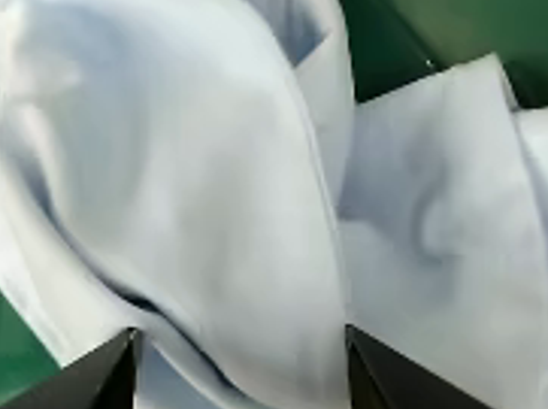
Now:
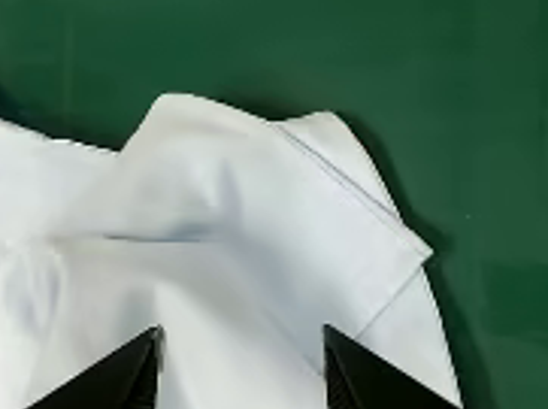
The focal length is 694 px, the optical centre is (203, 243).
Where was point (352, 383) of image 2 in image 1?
on the gripper
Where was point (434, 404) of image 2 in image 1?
on the gripper
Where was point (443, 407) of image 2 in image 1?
on the gripper
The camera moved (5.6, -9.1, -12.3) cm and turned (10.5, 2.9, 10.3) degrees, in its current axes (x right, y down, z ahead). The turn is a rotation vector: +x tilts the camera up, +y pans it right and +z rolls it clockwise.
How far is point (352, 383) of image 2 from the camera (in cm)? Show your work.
Match in image 1: it moves with the camera, so can't triangulate
Depth by eye ≈ 14.3 cm
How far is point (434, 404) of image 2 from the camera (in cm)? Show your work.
Match in image 1: it moves with the camera, so can't triangulate
Depth by eye ≈ 12.4 cm
